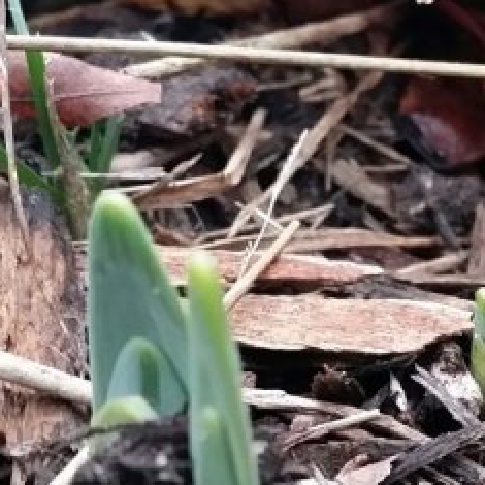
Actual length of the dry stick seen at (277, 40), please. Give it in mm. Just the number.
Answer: 57
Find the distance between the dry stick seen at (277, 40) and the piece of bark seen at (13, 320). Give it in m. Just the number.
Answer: 0.103
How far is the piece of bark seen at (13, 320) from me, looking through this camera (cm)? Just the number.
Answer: 34.6
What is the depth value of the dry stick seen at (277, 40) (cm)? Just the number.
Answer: 42.7
